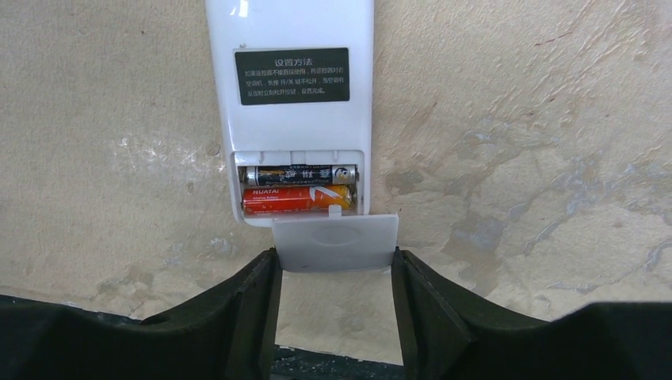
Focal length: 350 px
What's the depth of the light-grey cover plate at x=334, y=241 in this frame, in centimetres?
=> About 13.8 cm from the camera.
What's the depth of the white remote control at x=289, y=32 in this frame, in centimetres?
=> About 10.9 cm from the camera.
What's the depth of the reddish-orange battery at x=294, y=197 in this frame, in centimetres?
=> About 13.5 cm from the camera.
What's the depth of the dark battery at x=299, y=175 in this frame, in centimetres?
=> About 13.1 cm from the camera.
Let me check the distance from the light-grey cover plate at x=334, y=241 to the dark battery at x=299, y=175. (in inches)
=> About 1.2 in.
